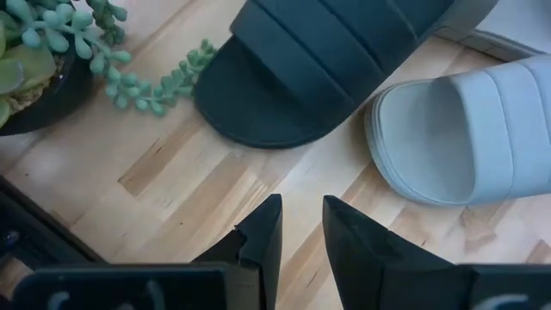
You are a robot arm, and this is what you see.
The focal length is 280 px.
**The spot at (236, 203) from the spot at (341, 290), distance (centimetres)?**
roughly 14.6 cm

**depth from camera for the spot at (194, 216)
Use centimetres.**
roughly 21.6 cm

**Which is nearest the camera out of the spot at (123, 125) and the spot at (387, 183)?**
the spot at (123, 125)

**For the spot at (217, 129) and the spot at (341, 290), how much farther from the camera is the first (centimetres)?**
roughly 12.2 cm

